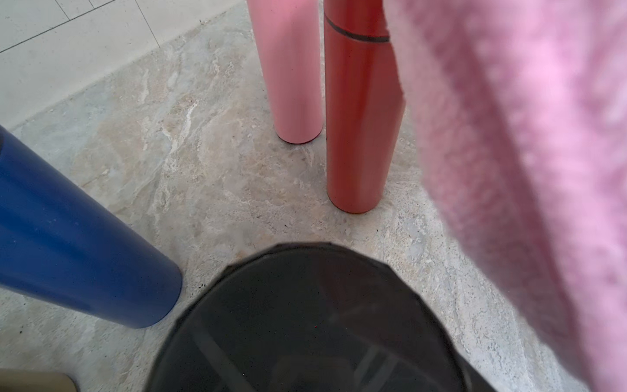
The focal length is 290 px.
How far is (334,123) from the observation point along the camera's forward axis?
22.6 centimetres

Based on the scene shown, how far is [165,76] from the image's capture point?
453mm

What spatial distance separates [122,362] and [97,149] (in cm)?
25.9

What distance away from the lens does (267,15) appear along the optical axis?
0.241 metres

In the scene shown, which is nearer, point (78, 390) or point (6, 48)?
point (78, 390)

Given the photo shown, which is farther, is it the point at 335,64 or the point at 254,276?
the point at 335,64

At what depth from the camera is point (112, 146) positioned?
1.280 feet

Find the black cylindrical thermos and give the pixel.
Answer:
(307, 339)

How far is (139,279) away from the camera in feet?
0.772

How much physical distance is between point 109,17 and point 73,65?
9.0 cm

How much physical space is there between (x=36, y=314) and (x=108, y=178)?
0.147m

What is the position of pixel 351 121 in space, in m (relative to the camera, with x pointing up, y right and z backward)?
(0.052, 0.028, -0.211)

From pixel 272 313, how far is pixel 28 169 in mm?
159

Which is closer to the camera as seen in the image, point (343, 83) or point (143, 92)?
point (343, 83)

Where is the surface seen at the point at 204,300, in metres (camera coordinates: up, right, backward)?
(-0.024, -0.027, -0.075)

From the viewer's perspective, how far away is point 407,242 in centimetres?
29.8

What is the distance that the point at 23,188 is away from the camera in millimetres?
146

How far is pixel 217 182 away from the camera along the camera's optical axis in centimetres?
35.0
